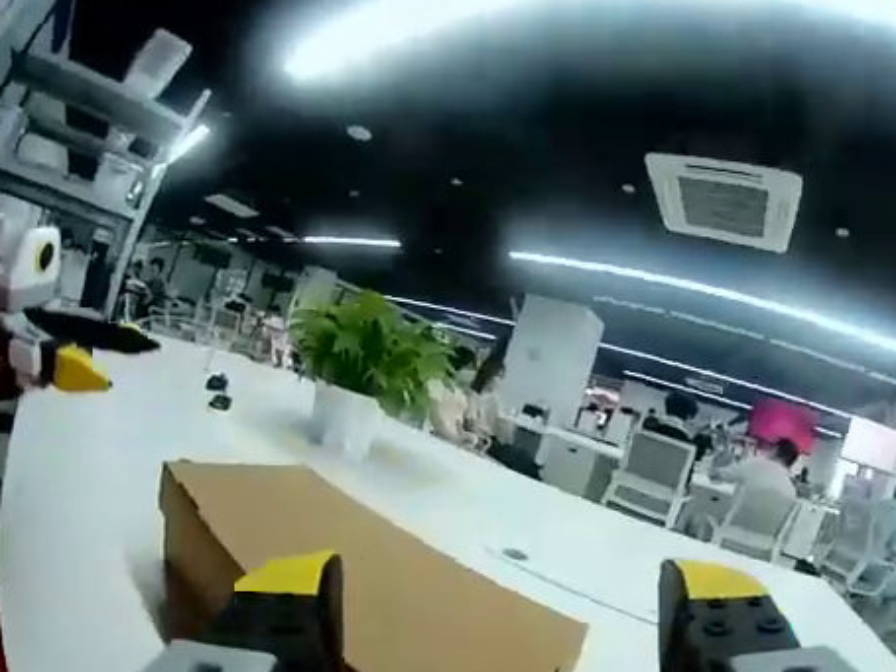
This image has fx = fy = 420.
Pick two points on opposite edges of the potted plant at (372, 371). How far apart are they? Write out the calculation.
Actual span ≈ 28.0 cm
Endpoints: (318, 384), (449, 355)
Span in pixels = √((449 - 318)² + (384 - 355)²) = 134 px
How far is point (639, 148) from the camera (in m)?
2.14
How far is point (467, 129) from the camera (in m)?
2.49
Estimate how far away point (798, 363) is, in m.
4.01
